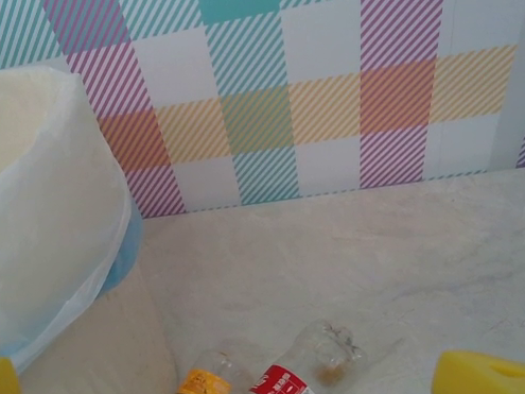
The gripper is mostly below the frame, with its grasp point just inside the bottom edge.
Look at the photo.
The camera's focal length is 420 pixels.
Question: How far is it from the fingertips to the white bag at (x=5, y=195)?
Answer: 5.3 in

